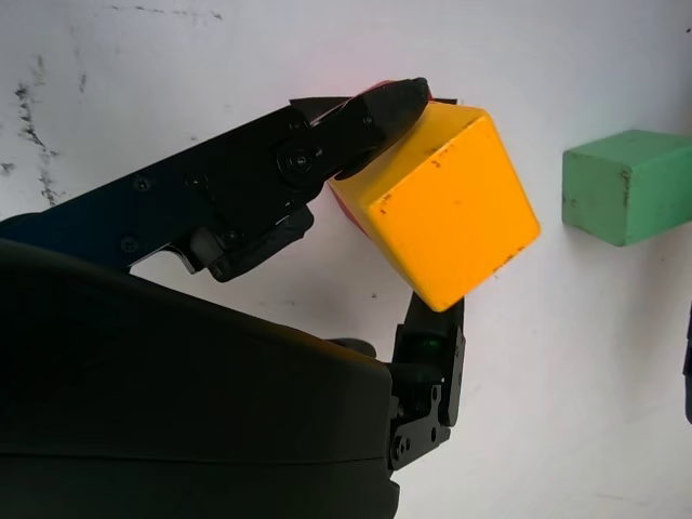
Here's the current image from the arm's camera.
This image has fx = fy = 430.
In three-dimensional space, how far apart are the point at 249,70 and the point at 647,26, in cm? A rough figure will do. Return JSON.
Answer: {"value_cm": 22}
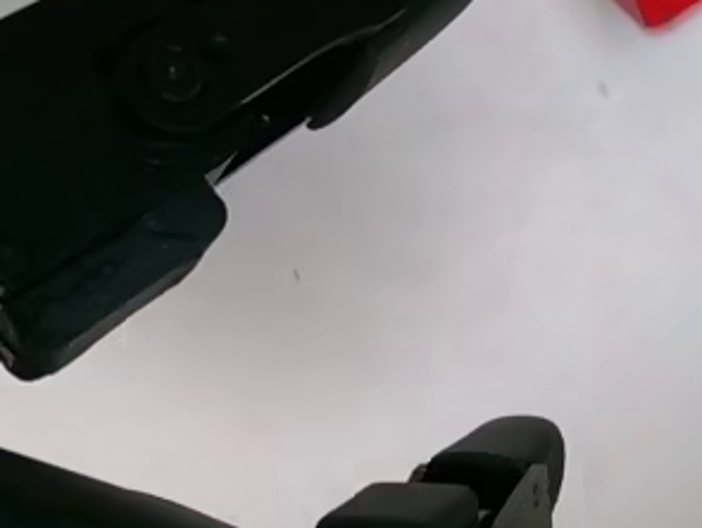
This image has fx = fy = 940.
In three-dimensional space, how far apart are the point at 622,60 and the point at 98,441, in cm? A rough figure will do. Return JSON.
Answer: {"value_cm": 27}
